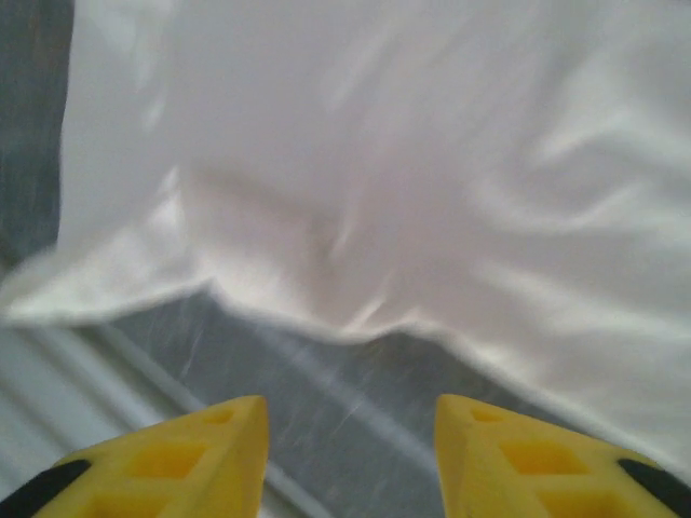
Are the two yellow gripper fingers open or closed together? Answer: The gripper fingers are open, with a gap between them.
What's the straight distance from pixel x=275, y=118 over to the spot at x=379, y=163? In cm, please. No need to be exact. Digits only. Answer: 5
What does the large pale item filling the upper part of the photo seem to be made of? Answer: Shiny, satin-like fabric
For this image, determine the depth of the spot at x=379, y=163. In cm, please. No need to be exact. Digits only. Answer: 17
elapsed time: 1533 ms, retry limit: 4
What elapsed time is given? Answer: 1533 ms
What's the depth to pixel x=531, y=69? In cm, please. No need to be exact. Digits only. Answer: 16
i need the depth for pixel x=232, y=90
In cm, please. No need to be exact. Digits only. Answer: 19
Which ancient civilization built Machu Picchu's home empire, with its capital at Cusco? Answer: The Inca built that empire.
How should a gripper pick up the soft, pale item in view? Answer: Pinch an edge or fold gently
